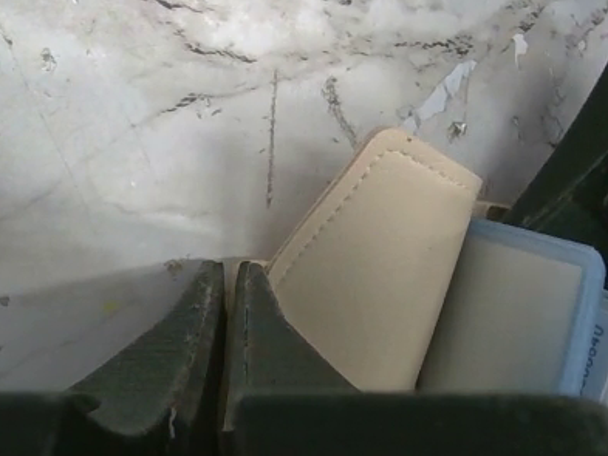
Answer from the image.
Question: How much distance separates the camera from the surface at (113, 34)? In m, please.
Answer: 0.126 metres.

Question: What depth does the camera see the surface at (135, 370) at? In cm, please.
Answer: 8.5 centimetres.

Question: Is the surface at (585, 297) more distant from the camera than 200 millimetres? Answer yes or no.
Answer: No.

